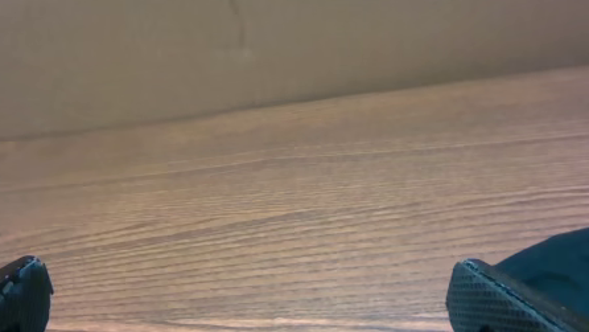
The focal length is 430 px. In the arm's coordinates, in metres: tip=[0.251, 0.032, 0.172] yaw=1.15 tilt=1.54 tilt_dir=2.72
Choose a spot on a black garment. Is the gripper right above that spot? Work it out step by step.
Black garment: pixel (556, 266)
Where the gripper would land: below the image
Gap right in the image ~ 0.175 m
Gap up in the image ~ 0.145 m
Image right, in the arm's axes = (cos(yaw), sin(yaw)) = (cos(1.15), sin(1.15)) = (0.408, 0.913)
Image up, in the arm's axes = (-sin(yaw), cos(yaw)) = (-0.913, 0.408)
Move = gap right * image right + gap up * image up = 0.175 * (0.408, 0.913) + 0.145 * (-0.913, 0.408) = (-0.061, 0.219) m
Target = tip + move = (0.251, 0.032) + (-0.061, 0.219) = (0.190, 0.251) m
Length of the move = sqrt((-0.061)**2 + 0.219**2) = 0.227 m
Lined up (within 0.02 m)? 0.227 >= 0.02, so no
